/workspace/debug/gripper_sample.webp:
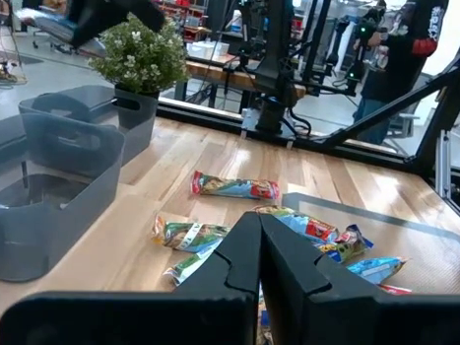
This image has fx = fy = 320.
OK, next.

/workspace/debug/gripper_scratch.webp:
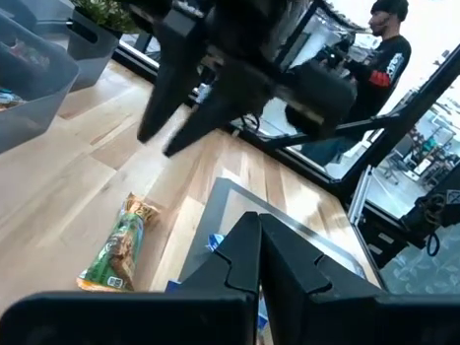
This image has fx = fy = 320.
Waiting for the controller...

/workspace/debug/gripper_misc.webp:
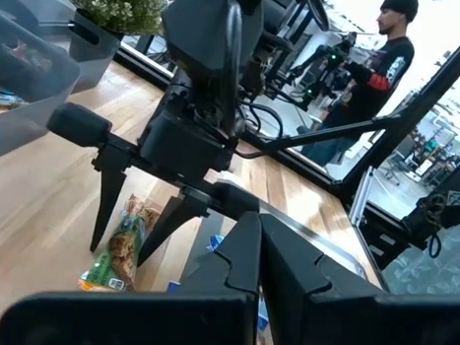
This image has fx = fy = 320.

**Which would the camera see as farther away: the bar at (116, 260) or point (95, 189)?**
point (95, 189)

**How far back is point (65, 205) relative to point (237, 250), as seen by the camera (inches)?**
9.0 inches

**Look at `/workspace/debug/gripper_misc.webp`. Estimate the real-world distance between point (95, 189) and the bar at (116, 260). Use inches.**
4.4 inches

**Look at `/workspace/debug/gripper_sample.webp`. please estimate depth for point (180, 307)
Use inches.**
1.3 inches

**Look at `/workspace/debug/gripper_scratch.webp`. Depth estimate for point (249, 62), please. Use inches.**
8.5 inches

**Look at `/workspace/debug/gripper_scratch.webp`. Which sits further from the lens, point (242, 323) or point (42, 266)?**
point (42, 266)

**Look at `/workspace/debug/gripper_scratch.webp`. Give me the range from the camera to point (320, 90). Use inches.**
7.8 inches

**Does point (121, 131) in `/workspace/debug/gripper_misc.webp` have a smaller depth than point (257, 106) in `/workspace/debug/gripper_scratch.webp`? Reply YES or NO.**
NO

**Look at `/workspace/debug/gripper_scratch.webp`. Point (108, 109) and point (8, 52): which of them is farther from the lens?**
point (108, 109)

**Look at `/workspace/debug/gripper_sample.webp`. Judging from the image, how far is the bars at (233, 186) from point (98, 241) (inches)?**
8.3 inches

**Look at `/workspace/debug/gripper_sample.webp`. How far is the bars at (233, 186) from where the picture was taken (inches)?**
19.0 inches

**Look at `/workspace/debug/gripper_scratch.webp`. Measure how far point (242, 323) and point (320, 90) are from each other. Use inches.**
7.3 inches

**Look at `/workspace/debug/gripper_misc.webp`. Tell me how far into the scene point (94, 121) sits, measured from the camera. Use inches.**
10.0 inches

